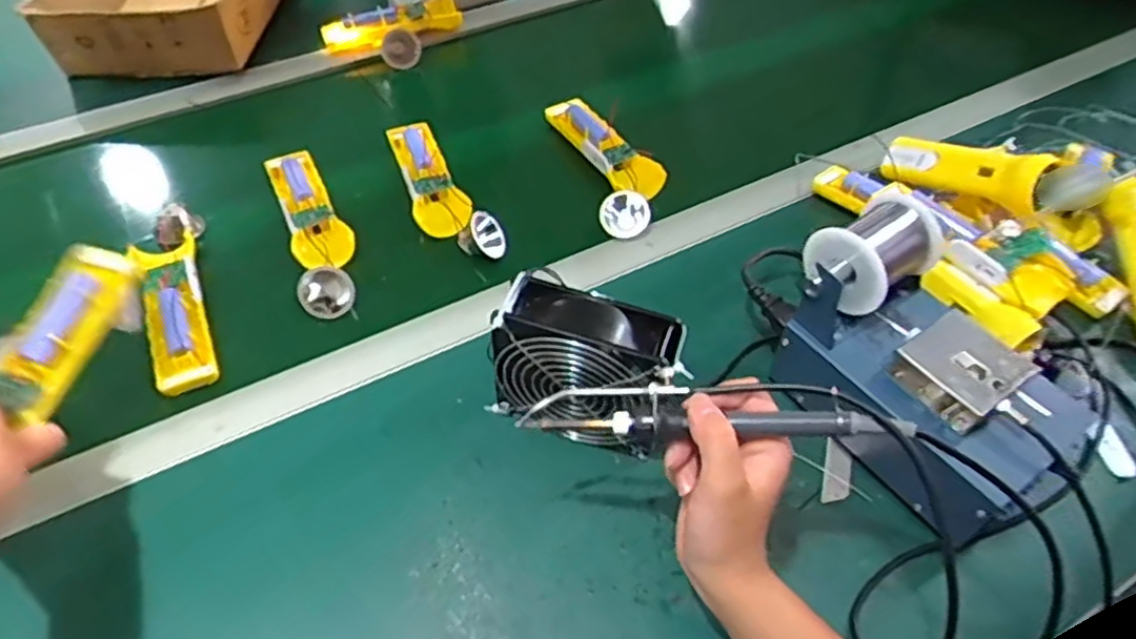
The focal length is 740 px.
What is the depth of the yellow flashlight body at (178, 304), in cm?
61.8
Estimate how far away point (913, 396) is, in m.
0.461
